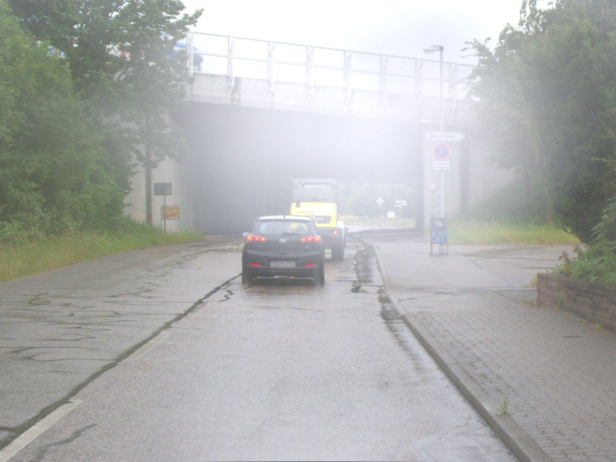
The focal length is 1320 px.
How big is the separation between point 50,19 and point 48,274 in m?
27.0

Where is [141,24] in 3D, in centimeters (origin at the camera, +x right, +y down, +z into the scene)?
(-718, -884, 5684)

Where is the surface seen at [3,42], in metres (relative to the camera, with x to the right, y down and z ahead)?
(-8.36, -5.15, 36.19)

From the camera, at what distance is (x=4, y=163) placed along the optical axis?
36.3 m

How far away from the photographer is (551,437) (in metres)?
8.60

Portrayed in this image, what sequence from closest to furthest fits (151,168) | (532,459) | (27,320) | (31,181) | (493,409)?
(532,459)
(493,409)
(27,320)
(31,181)
(151,168)

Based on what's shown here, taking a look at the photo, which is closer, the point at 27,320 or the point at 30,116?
the point at 27,320

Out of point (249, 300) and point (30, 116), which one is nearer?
point (249, 300)

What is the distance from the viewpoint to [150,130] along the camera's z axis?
61273 millimetres

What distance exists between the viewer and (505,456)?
27.6 feet

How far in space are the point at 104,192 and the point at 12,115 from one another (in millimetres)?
13258

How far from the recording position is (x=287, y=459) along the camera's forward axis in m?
8.06

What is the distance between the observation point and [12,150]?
36.6 metres

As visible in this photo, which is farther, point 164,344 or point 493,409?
point 164,344

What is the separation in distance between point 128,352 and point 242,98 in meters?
59.7

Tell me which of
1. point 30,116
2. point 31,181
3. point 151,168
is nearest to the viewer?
point 30,116

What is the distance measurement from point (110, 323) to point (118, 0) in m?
41.8

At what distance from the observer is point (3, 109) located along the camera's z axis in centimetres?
3118

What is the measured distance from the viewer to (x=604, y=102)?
19.2m

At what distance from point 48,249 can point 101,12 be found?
25642 mm

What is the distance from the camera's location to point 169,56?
58505 mm

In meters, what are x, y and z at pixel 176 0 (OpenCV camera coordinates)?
(-5.85, -10.19, 58.59)

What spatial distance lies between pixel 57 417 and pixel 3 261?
18533mm
